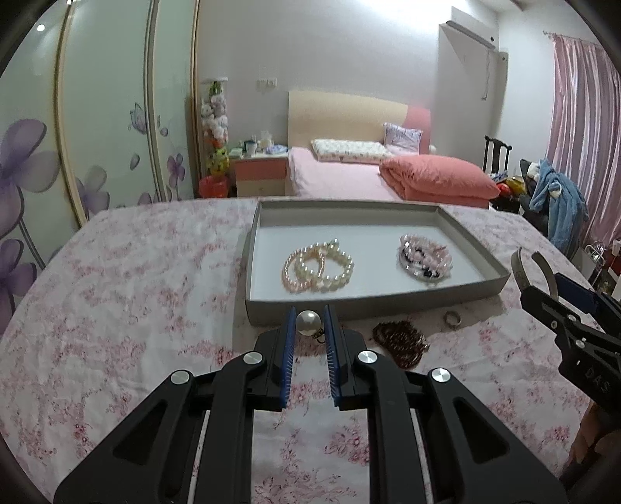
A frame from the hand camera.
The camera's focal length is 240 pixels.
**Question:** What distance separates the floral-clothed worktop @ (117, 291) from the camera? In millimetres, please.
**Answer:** 225 mm

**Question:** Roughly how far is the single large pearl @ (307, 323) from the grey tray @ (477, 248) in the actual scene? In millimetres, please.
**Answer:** 321 mm

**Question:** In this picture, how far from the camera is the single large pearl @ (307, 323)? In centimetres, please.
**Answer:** 12.0 cm

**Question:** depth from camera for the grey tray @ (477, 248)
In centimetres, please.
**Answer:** 30.4 cm

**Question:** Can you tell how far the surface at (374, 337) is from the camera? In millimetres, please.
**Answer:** 209 mm

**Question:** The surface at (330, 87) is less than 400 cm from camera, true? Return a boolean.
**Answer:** true

